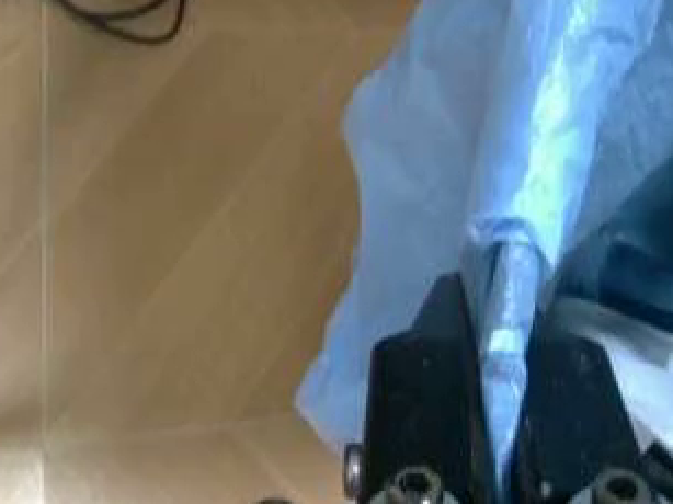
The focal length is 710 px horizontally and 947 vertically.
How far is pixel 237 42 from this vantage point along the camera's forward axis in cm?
96.4

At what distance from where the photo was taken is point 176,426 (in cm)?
82.4

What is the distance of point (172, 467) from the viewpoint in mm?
810

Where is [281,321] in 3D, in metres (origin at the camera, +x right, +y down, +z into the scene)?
(-0.063, 0.065, 0.873)

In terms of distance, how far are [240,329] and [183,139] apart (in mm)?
196

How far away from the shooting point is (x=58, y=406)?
2.665ft

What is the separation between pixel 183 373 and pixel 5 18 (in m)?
0.396

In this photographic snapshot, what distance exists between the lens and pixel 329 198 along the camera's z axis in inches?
36.37

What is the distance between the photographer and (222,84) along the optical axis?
94.5cm

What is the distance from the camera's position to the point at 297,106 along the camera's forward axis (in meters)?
0.952

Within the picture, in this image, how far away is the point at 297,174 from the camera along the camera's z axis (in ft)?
3.039

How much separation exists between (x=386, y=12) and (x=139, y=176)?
1.232 feet

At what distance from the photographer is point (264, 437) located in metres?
0.833

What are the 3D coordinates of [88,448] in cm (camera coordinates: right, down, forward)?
(-26.8, 16.3, 80.4)

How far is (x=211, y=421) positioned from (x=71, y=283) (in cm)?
19.9

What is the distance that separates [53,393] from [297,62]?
1.406ft

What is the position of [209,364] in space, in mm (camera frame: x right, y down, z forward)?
(-145, 101, 847)

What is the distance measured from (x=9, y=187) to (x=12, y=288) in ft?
0.302
